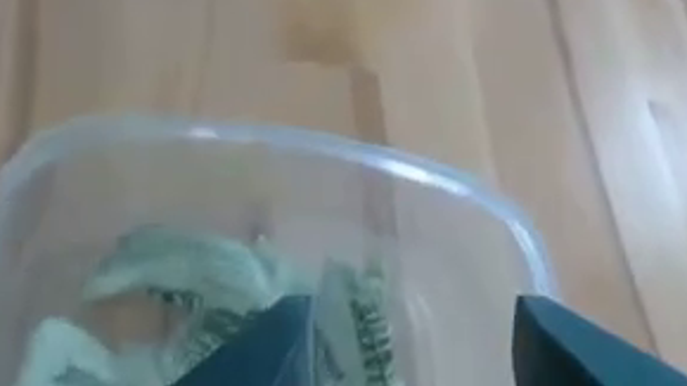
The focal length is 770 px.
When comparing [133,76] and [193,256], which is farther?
[133,76]

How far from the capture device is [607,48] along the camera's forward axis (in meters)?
0.342

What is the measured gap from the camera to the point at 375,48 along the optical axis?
28.8cm

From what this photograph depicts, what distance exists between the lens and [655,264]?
29.2 cm

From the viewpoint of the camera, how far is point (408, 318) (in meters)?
0.239

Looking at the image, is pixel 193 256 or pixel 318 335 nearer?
pixel 318 335

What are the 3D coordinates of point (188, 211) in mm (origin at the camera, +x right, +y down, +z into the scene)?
(-45, 6, 229)

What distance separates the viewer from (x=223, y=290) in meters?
0.213

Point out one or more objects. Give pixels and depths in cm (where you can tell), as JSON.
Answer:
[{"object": "pale green Stevia sachet", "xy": [363, 365], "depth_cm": 19.9}, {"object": "clear plastic bin", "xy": [20, 211]}]

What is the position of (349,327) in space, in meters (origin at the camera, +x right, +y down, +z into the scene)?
(0.002, 0.034, 0.197)

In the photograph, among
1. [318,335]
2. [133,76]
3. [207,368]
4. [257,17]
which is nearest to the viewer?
[207,368]

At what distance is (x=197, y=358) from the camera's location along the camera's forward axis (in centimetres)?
20.1

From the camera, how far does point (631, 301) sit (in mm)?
278

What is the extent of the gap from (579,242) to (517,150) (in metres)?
0.041

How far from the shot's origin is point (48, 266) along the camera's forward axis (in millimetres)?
205

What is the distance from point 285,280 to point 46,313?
0.213ft

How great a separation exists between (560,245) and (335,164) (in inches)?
4.37

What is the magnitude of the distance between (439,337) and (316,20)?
123mm
